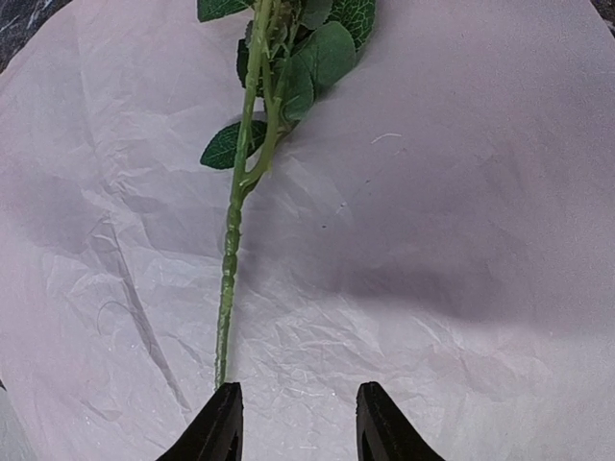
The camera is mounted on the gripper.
Aligning the claw with the stem at 231,250 in the gripper's frame takes 2.9 cm to the left and 2.1 cm up.
To center on the paper at 432,240, the arm must translate right.
In the gripper's forward direction, the gap from the tips to the paper at 432,240 measures 4.4 cm.
The gripper-frame vertical offset from the gripper line to the paper at 432,240 comes out to 3.3 cm up.
The forward offset of the stem at 231,250 from the gripper's fingertips along the tool axis is 5.7 cm.
